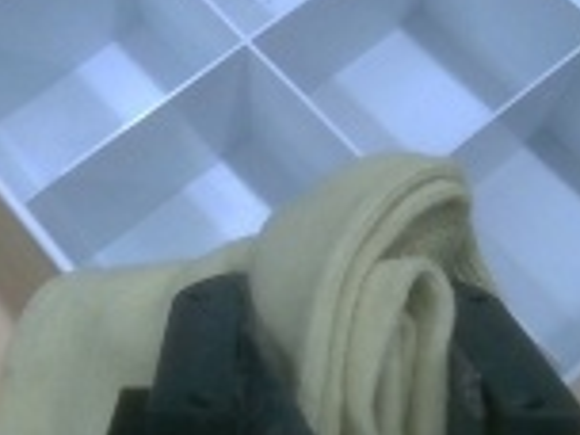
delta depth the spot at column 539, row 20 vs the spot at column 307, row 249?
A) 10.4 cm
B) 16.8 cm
B)

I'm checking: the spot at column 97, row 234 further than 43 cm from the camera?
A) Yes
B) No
B)

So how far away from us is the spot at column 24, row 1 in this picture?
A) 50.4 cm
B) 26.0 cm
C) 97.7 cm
B)

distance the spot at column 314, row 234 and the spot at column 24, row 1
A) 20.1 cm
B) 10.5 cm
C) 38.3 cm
A)

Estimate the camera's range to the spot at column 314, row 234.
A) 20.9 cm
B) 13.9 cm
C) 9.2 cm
C)

